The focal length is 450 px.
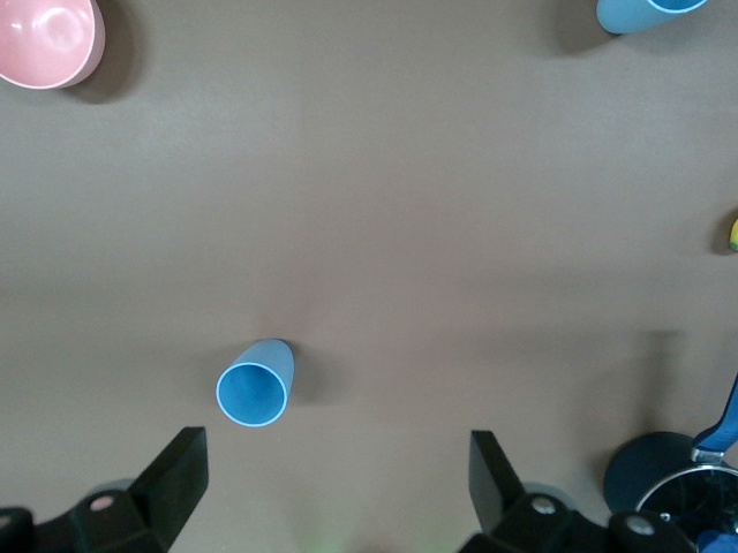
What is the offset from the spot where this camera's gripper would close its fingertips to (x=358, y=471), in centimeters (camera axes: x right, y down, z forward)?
(-0.9, 21.5, 46.7)

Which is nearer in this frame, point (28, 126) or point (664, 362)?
point (28, 126)

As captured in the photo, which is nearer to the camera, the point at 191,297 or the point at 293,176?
the point at 293,176

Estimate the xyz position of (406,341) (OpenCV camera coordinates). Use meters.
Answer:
(0.045, 0.083, 0.586)

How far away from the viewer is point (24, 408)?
2.012ft

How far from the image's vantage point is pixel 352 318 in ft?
1.899

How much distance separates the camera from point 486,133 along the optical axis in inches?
20.69

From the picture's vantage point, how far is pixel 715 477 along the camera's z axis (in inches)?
21.32

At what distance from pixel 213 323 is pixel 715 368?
26.28 inches

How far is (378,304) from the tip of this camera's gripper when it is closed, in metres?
0.412

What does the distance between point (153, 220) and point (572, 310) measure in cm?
54.3

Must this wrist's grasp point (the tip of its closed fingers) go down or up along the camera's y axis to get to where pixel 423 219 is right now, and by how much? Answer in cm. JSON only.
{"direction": "up", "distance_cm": 13.2}

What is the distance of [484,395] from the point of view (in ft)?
1.974

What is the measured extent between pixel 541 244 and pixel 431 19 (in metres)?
0.294

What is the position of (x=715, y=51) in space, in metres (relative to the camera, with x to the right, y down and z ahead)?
(0.390, -0.258, 0.503)

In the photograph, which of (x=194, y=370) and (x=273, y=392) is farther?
(x=194, y=370)

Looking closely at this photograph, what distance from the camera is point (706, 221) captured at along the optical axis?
1.791 feet

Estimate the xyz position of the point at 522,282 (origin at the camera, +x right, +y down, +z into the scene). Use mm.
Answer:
(192, 6, 566)

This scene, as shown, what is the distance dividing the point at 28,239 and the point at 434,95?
0.535 metres

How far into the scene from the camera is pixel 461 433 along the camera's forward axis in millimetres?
615

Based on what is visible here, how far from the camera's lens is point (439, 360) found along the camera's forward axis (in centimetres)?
59.1

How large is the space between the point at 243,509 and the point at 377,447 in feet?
0.728

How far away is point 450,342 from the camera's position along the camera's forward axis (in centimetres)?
58.5

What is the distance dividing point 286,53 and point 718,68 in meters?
0.495

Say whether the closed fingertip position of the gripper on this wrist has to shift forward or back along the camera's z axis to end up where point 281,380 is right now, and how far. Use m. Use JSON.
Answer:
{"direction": "forward", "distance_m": 0.322}
